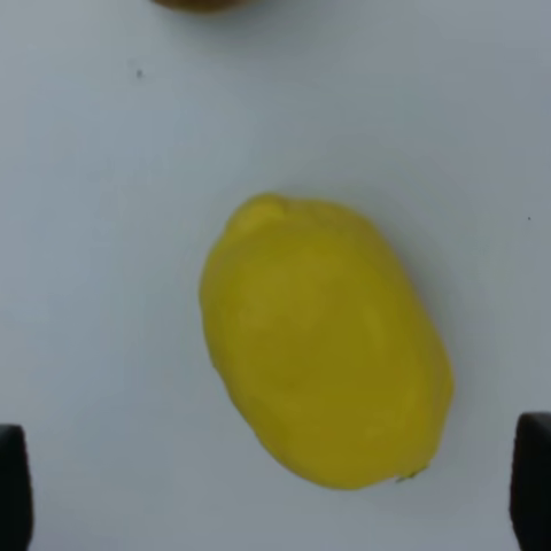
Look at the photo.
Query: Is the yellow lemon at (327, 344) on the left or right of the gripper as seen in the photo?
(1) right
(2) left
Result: 1
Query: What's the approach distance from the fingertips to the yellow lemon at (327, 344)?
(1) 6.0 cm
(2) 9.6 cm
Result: 1
